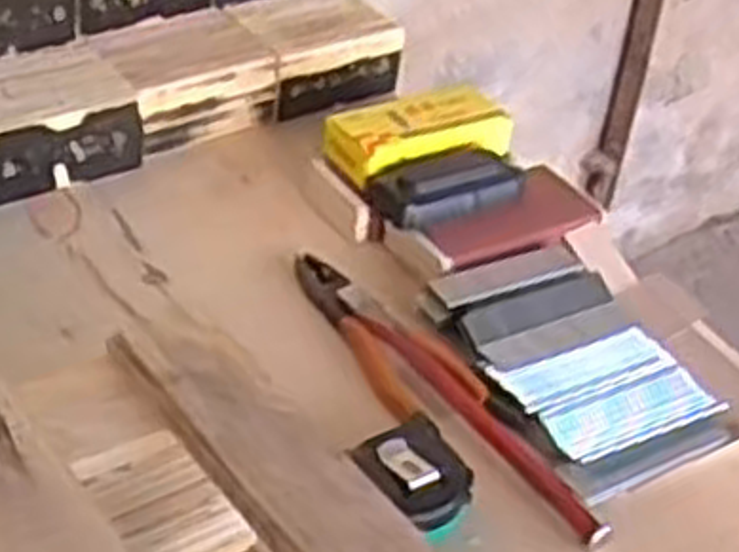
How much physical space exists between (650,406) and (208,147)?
0.41 m

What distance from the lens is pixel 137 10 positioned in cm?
100.1

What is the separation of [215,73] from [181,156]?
0.07 meters

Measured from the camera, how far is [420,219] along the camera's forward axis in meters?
0.88

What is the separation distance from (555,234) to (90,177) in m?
0.33

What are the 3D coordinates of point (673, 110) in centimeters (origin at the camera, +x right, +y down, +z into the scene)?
(40.7, -22.1, 178.8)

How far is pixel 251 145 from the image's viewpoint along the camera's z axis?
3.330 feet

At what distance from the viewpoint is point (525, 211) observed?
927 millimetres

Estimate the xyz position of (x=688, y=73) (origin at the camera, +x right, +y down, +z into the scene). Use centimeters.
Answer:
(42.5, -27.1, 177.8)

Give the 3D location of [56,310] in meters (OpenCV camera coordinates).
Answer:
(-0.196, 0.021, 0.835)

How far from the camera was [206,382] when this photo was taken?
1.956 ft

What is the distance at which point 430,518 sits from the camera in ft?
2.33

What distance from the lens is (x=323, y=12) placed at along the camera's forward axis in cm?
104.5

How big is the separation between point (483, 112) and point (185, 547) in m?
0.43

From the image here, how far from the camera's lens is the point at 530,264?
908mm

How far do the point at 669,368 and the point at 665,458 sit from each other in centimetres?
7.7

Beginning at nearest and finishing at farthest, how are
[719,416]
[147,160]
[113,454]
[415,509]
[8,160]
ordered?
[113,454]
[415,509]
[719,416]
[8,160]
[147,160]

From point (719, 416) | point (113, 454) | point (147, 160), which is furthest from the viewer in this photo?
point (147, 160)

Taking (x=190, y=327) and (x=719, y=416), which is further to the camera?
(x=719, y=416)

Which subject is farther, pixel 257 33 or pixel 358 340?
pixel 257 33

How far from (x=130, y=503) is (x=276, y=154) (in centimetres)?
42.5

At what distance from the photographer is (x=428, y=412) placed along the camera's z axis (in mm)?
793
